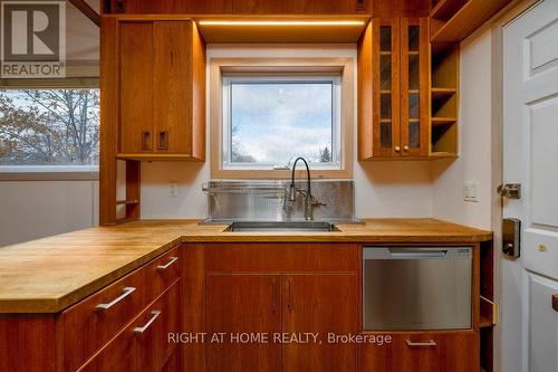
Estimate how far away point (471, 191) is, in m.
1.723
